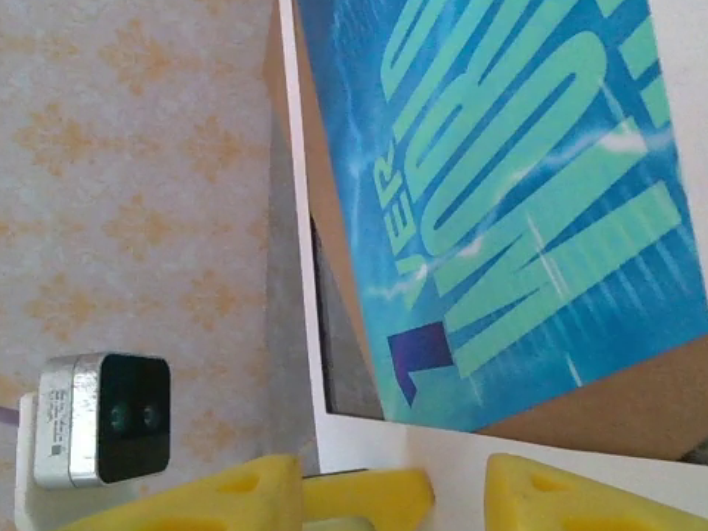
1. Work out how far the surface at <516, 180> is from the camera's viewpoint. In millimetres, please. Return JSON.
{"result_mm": 170}
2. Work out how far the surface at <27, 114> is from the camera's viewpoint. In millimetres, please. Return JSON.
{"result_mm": 470}
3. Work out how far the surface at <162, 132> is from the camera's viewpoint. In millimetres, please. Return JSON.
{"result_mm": 509}
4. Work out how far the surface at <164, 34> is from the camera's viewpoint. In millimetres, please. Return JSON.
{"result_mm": 492}
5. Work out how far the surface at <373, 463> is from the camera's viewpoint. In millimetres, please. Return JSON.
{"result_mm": 277}
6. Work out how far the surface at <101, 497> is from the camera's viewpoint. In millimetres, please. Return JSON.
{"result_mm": 196}
